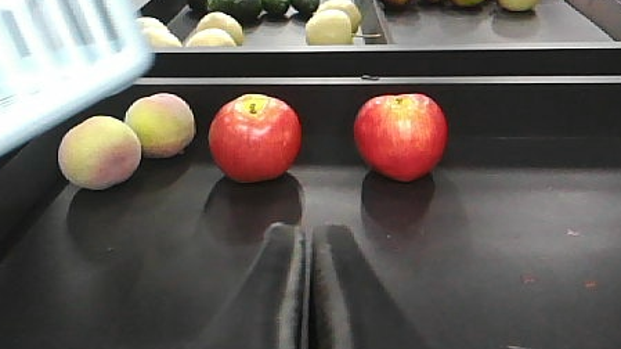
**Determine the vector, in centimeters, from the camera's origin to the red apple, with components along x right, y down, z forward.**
(-5.1, 2.3, 69.9)

